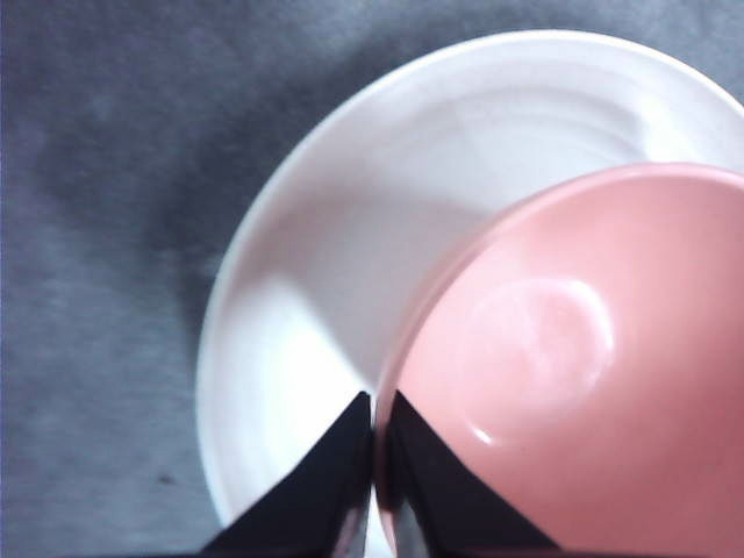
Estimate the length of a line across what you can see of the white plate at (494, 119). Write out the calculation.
True size: about 17.0 cm
Opposite edges: (198, 372), (664, 55)
Apparent size = sqrt((664 - 198)^2 + (372 - 55)^2) = 564 px
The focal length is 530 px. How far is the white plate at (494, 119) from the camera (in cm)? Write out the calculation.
Distance = focal length * true size / apparent size = 530 * 17.0 / 564 = 16.0 cm
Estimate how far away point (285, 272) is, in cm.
15.3
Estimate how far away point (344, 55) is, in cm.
15.6
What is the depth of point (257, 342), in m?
0.149
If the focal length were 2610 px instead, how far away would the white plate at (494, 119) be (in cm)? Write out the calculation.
Distance = focal length * true size / apparent size = 2610 * 17.0 / 564 = 78.7 cm
